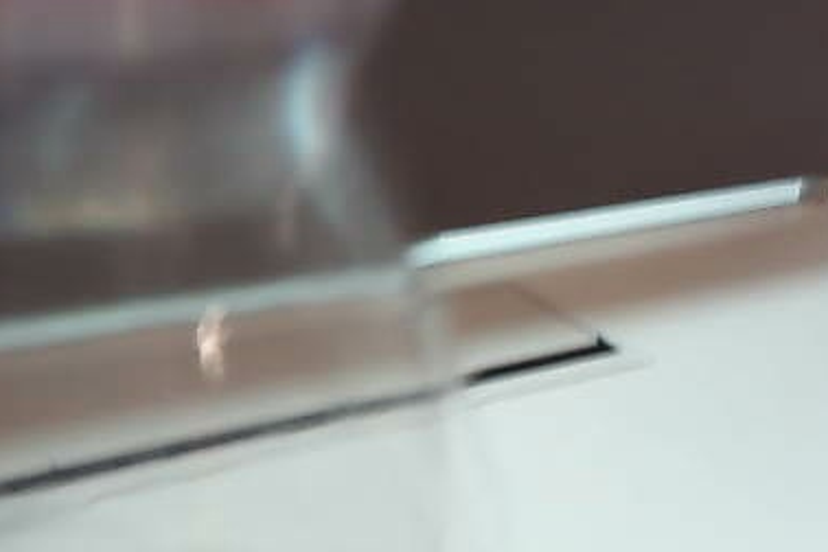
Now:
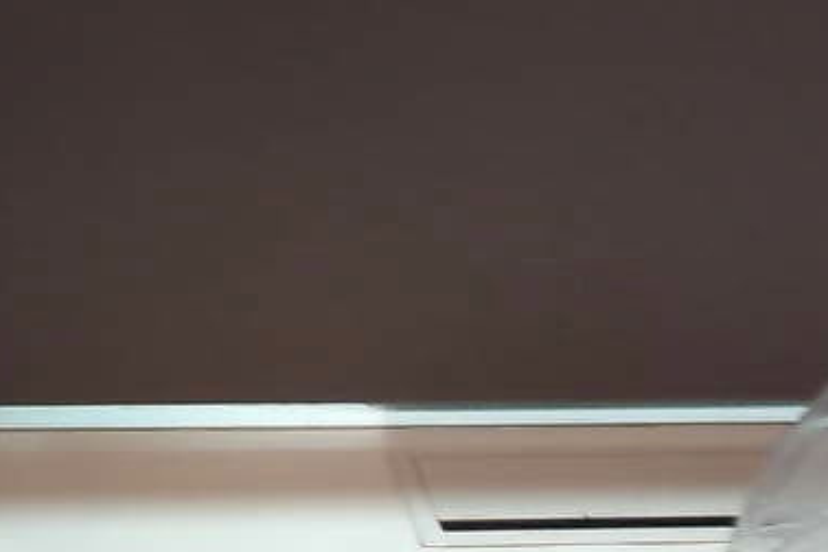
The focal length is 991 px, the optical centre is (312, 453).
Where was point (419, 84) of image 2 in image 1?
out of view
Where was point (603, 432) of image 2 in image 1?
[96, 333]
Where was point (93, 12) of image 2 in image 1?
out of view
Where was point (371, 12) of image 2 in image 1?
out of view
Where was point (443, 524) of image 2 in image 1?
out of view
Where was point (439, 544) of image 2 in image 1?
out of view
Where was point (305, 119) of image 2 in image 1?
out of view
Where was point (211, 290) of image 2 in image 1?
out of view
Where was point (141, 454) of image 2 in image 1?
out of view
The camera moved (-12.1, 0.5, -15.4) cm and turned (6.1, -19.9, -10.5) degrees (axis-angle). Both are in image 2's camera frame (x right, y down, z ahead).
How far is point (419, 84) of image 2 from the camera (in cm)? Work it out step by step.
Match in image 1: out of view, so can't triangulate
Estimated depth ≈ 55.6 cm
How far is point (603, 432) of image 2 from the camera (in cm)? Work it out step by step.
Match in image 1: (96, 333)
Lens distortion: small
Without the rotation = (96, 333) rotated by (-6.1, 19.9, 10.5) degrees = (458, 435)
Shift in x = 458 − 603 = -145 px
Pixels from centre = 458 − 312 = 146 px
Depth = (focal length × move right − pixels from centre × move ahead) ÷ shift = (991 × (-12.1) − 146 × (-15.4)) ÷ (-145) = (-11991.1 − (-2248.4)) ÷ (-145) = -9742.7 ÷ (-145) = 67.2 cm
